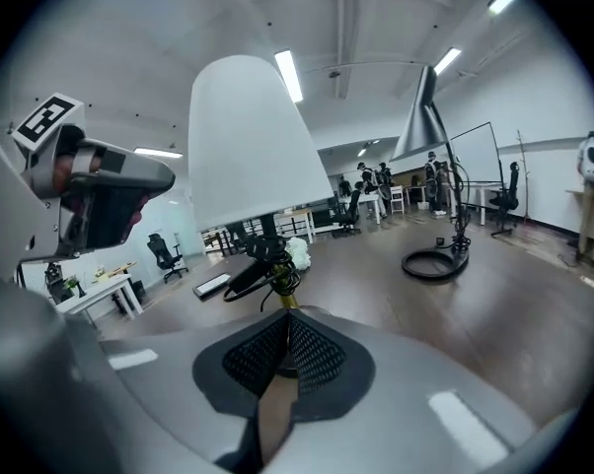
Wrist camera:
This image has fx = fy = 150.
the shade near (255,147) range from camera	10.2 cm
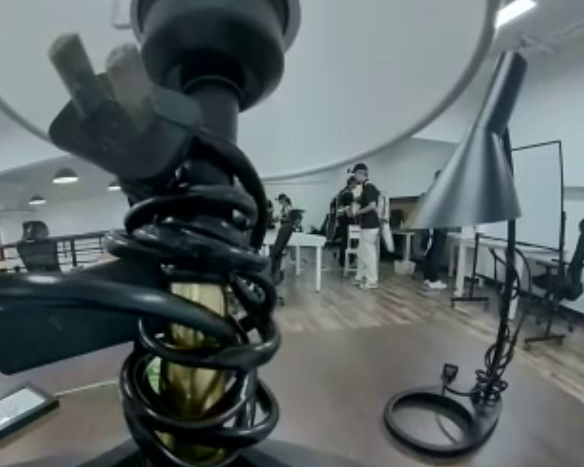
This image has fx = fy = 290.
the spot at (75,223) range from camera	372.7 cm
